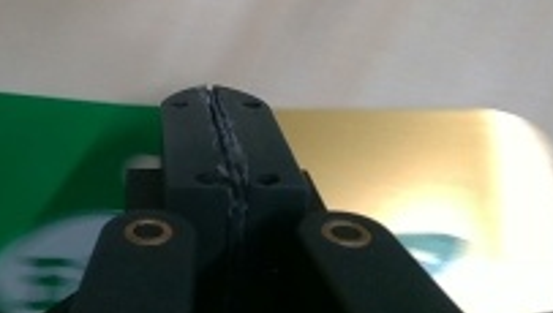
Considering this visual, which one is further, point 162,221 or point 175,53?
point 175,53

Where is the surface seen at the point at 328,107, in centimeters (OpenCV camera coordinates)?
(1.0, -1.0, 12.5)

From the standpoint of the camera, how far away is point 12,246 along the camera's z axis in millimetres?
84

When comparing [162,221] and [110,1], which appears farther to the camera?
[110,1]

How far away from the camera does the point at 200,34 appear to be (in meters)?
0.121

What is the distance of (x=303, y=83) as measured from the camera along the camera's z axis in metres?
0.125

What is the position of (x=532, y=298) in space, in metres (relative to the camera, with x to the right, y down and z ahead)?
(0.047, 0.026, 0.127)

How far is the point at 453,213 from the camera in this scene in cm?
12.7

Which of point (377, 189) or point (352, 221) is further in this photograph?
point (377, 189)

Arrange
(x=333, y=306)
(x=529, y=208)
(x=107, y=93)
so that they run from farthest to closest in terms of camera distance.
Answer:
(x=529, y=208), (x=107, y=93), (x=333, y=306)

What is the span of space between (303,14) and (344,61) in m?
0.013

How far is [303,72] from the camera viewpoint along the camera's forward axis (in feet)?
0.412

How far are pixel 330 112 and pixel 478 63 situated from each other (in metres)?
0.037

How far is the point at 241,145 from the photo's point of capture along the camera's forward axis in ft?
0.279

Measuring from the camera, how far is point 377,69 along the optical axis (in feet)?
0.429

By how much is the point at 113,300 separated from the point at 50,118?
2.31 inches

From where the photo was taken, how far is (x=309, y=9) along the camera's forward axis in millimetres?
130

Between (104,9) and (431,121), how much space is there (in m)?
0.072

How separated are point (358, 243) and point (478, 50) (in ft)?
0.268

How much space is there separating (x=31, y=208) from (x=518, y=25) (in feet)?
0.374

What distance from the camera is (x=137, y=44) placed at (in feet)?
0.380

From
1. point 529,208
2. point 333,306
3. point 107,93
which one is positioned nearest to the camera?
point 333,306

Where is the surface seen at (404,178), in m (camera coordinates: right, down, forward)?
(0.025, 0.004, 0.126)
